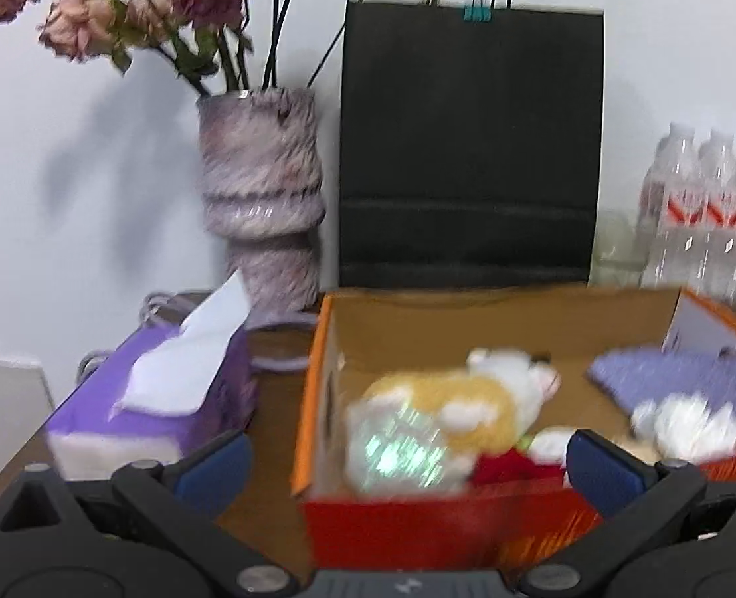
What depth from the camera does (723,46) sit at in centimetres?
44.9

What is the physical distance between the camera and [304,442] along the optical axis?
22.2cm

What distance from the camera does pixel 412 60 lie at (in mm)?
426

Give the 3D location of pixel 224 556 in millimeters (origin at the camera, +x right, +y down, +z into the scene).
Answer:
(-22, 38, 64)

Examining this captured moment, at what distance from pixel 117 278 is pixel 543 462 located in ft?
2.085

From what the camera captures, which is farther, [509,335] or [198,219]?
[198,219]

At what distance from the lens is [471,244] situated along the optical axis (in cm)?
47.5

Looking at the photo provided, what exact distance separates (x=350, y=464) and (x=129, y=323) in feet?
1.879

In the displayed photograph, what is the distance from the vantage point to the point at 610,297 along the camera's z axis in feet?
1.295

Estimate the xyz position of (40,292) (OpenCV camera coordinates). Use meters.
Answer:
(-0.543, -0.015, 0.689)

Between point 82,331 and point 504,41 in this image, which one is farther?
point 82,331

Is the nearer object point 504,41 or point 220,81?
point 504,41

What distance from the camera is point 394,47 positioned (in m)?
0.423

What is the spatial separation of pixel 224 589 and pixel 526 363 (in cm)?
29.9

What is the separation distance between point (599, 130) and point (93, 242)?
66.6 cm

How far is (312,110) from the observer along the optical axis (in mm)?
484

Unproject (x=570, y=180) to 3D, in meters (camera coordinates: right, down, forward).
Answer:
(0.191, -0.115, 0.437)

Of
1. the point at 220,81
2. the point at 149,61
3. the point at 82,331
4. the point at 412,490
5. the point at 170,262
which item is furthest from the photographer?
the point at 82,331

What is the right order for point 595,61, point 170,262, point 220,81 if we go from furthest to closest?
point 170,262, point 220,81, point 595,61

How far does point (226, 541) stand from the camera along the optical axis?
0.222ft

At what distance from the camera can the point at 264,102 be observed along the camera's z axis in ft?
1.427

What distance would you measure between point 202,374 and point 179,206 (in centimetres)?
42.6

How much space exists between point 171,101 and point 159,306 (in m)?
0.262
